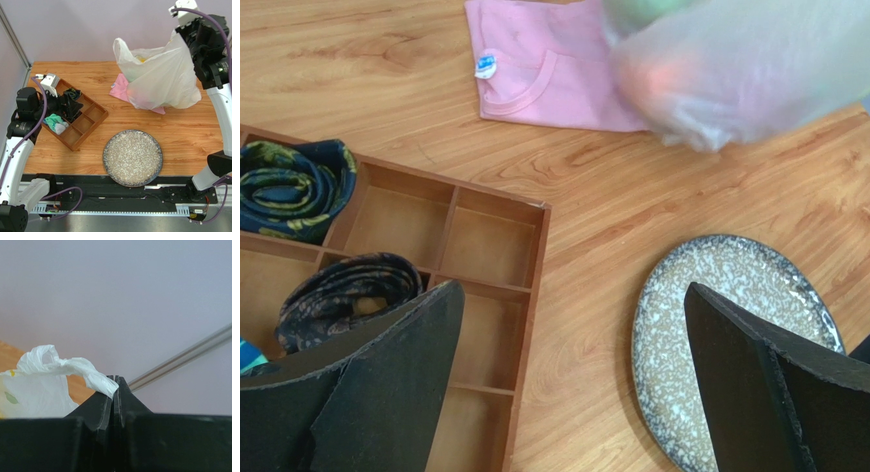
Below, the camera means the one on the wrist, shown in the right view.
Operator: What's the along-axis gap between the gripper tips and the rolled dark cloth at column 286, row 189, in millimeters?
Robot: 163
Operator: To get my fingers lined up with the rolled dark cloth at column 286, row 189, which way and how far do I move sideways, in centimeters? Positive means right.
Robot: -23
